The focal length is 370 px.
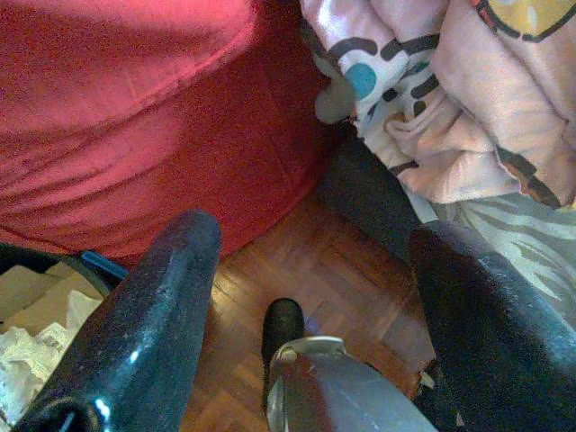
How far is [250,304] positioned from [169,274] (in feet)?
1.925

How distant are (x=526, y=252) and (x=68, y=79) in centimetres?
40.0

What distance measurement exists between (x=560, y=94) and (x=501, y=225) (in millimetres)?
161

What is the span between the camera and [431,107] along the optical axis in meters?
0.278

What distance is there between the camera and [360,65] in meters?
0.256

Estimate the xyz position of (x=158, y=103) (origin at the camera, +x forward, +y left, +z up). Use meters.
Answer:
(0.248, 0.089, 0.076)

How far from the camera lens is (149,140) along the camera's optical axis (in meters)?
0.264

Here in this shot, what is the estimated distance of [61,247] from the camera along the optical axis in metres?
0.325

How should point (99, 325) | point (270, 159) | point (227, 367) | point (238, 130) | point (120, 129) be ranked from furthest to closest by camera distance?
point (227, 367) → point (270, 159) → point (238, 130) → point (120, 129) → point (99, 325)

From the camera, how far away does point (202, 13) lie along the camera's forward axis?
19.9 cm

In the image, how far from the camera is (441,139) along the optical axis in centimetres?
27.9

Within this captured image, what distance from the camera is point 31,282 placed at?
16.67 inches

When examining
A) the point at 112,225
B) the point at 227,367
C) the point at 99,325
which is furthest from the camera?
the point at 227,367

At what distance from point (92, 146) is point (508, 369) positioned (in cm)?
23.4

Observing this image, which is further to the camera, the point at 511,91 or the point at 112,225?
the point at 112,225

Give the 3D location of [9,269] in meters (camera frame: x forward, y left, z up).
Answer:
(0.409, 0.316, -0.063)

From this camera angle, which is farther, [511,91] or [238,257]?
[238,257]

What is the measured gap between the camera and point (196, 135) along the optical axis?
1.029 feet

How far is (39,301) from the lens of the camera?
1.456ft

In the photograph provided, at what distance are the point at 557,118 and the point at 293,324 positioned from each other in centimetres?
45.8

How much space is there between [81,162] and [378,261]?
1.760ft

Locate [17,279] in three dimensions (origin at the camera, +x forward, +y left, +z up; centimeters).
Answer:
(41.1, 30.9, -7.4)

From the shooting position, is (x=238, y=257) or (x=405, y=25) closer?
(x=405, y=25)
